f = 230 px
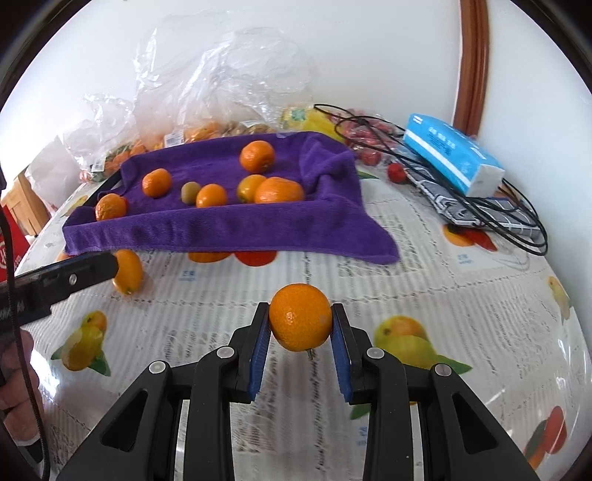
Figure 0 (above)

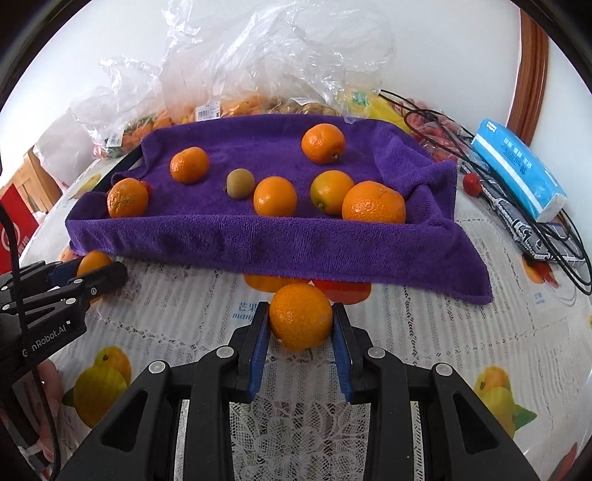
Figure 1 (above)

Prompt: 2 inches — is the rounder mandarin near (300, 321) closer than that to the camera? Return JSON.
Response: {"value": false}

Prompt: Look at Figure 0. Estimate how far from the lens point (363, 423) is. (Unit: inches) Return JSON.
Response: {"value_in": 3.6}

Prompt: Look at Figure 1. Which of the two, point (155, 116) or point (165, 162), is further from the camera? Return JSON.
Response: {"value": "point (155, 116)"}

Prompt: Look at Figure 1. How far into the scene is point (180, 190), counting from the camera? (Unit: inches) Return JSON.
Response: {"value_in": 7.9}

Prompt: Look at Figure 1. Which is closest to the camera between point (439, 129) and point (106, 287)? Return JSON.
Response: {"value": "point (106, 287)"}

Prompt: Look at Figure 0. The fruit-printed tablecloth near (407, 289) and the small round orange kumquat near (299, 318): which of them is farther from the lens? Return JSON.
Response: {"value": "fruit-printed tablecloth"}

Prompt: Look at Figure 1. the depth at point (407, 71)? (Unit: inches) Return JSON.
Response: {"value_in": 12.0}

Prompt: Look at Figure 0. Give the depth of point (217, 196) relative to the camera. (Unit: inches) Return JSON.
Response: {"value_in": 7.9}

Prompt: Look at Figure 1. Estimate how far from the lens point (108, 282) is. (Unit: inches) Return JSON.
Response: {"value_in": 4.6}

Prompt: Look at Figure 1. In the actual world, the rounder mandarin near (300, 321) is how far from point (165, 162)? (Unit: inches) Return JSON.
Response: {"value_in": 10.7}

